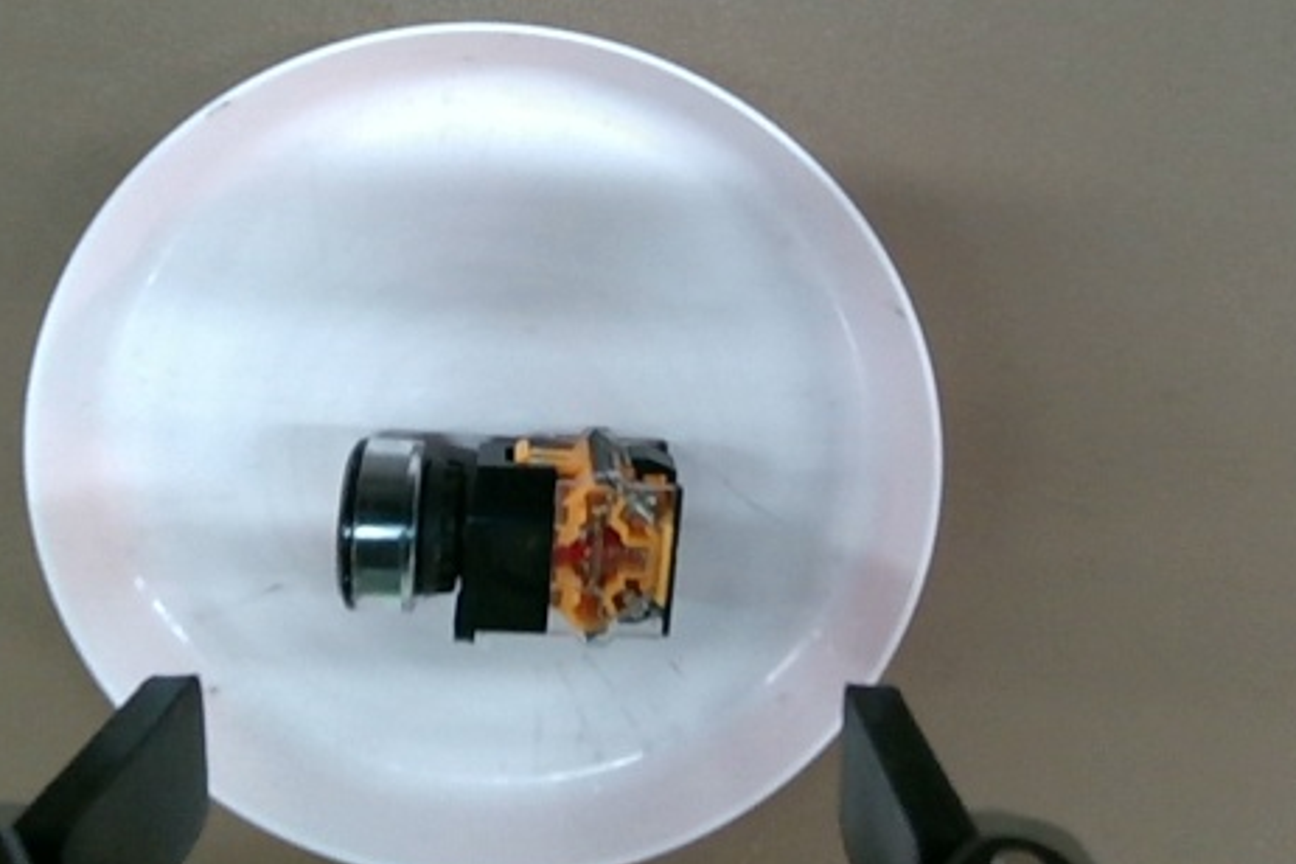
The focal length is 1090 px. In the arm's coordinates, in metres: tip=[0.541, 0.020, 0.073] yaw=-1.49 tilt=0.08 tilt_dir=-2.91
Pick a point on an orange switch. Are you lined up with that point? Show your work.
Orange switch: pixel (514, 537)
Spot straight below the gripper: (542, 584)
Offset right in the picture ≈ -0.005 m
Offset up in the picture ≈ 0.009 m
Picture right, in the arm's axes = (cos(yaw), sin(yaw)) = (cos(-1.49), sin(-1.49)) = (0.081, -0.997)
Picture up, in the arm's axes = (-sin(yaw), cos(yaw)) = (0.997, 0.081)
Move = offset right × picture right + offset up × picture up = -0.005 × (0.081, -0.997) + 0.009 × (0.997, 0.081) = (0.009, 0.006) m
New position = tip + move = (0.541, 0.020) + (0.009, 0.006) = (0.550, 0.026) m
Distance to move = √(0.009² + 0.006²) = 0.011 m
Lined up (within 0.02 m)? 0.011 < 0.02, so yes
